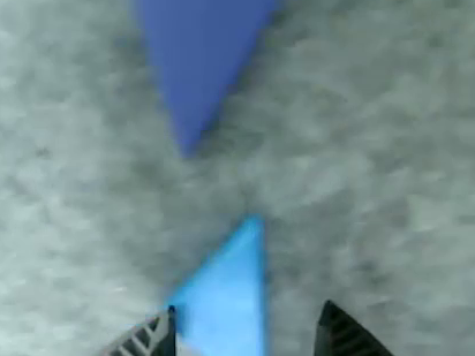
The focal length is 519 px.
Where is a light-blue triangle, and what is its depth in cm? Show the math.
Pixel: (227, 302)
Endpoints: (178, 310), (265, 307)
Size in the image = sqrt((265 - 178)^2 + (310 - 307)^2) = 87 px
True size ≈ 2.0 cm
Depth = focal length * true size / size in the image = 519 * 2.0 / 87 = 11.9 cm
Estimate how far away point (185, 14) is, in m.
0.092
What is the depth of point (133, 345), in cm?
11.1
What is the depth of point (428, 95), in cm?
10.8
